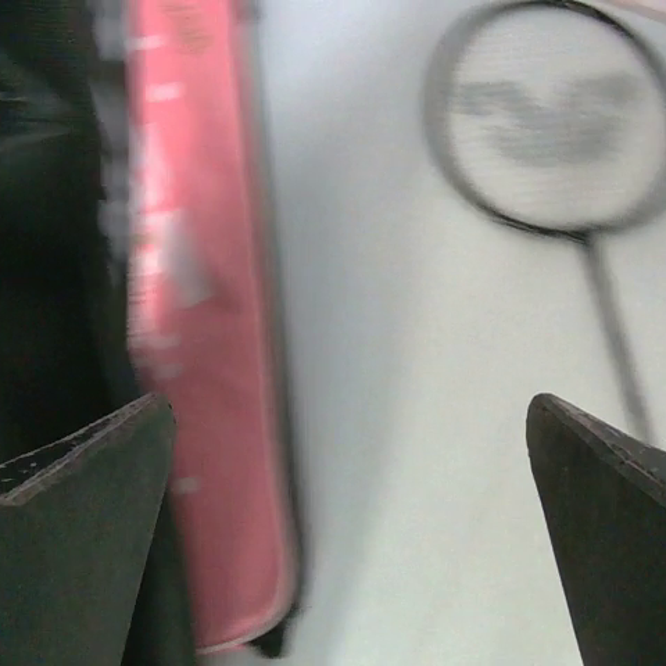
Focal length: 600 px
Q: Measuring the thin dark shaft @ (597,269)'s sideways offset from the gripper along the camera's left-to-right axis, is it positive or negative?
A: positive
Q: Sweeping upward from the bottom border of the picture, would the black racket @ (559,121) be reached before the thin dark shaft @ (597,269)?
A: no
